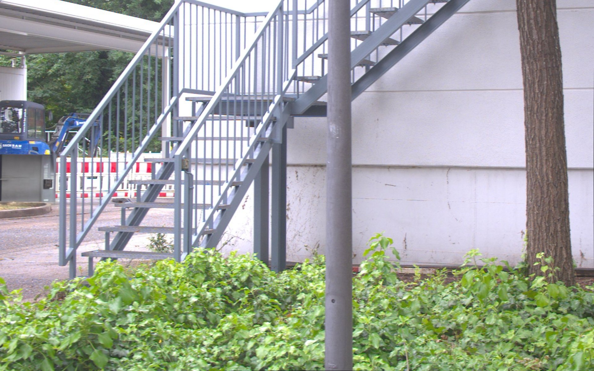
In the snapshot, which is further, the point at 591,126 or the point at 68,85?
the point at 68,85

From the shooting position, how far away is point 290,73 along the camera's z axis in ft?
36.5

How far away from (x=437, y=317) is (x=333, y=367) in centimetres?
154

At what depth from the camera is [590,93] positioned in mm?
9959

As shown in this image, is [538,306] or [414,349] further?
[538,306]

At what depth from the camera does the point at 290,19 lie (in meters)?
11.2

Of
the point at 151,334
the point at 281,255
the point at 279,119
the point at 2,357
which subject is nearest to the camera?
the point at 2,357

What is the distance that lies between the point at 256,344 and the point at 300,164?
6300mm

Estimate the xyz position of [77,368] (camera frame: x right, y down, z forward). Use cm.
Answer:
(-96, 82, 466)

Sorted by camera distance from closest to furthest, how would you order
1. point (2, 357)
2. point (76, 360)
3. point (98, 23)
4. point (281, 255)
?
1. point (76, 360)
2. point (2, 357)
3. point (281, 255)
4. point (98, 23)

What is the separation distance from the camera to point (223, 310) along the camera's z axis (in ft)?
20.1

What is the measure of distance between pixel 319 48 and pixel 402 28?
5.51ft

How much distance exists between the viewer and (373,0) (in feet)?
31.0

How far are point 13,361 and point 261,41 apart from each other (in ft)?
15.6

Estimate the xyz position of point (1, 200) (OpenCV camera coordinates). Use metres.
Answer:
(-6.17, 0.40, 22.27)

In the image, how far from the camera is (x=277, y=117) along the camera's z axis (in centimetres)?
935

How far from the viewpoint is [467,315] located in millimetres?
5953

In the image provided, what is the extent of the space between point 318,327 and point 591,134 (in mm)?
4928

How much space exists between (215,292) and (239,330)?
1489 millimetres

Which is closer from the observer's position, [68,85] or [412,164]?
[412,164]

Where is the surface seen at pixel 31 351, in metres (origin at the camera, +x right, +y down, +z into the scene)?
(-1.17, 0.75, 4.70)

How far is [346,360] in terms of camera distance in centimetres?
400

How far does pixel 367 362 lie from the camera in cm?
483
